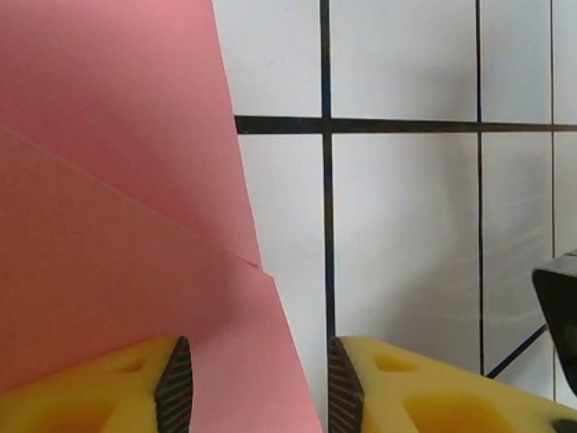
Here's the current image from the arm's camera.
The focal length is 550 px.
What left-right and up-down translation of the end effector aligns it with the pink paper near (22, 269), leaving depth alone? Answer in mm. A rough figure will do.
34 millimetres to the left, 24 millimetres up
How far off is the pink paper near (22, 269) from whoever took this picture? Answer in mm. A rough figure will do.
approx. 77 millimetres
